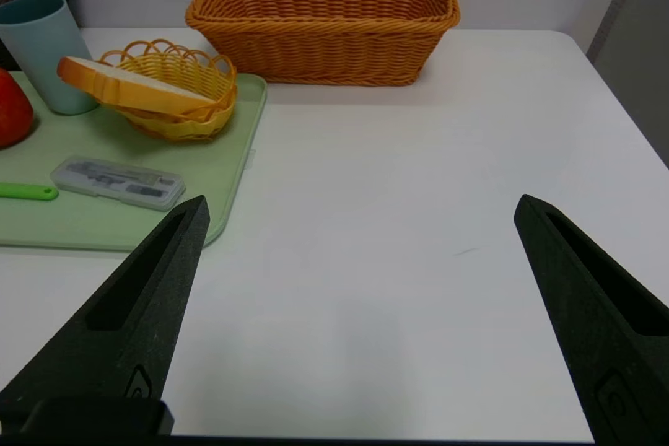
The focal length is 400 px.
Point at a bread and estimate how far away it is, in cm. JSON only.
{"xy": [122, 88], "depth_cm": 31.3}
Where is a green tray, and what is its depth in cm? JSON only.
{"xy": [84, 222], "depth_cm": 34.2}
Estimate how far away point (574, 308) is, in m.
0.088
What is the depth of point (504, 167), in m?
0.377
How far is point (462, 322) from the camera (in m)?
0.274
